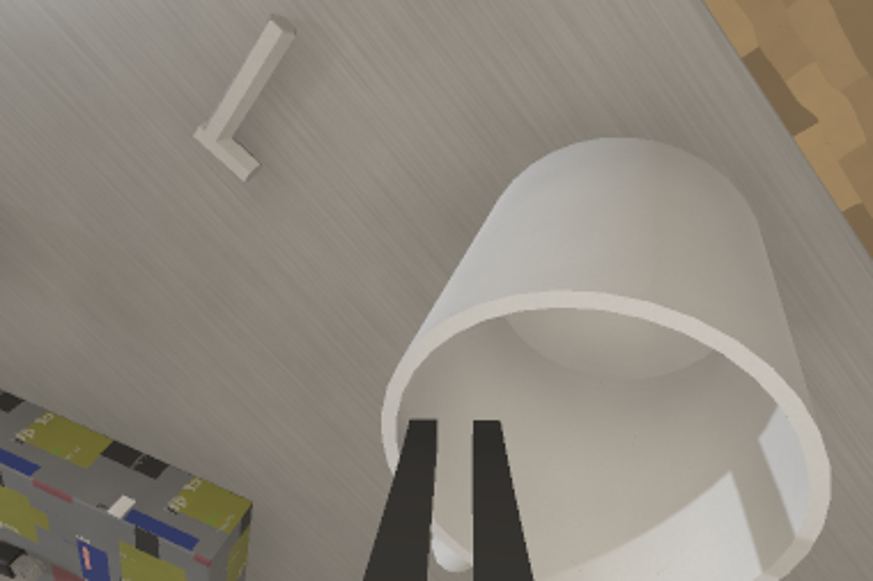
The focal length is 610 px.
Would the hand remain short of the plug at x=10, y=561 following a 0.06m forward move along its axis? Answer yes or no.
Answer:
yes
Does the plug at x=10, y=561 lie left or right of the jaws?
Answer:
left
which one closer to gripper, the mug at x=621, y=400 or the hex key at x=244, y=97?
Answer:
the mug
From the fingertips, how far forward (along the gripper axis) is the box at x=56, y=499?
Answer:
0.108m
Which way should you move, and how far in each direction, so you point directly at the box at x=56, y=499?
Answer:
left 0.177m, then down 0.117m
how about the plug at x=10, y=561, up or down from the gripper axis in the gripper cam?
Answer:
down
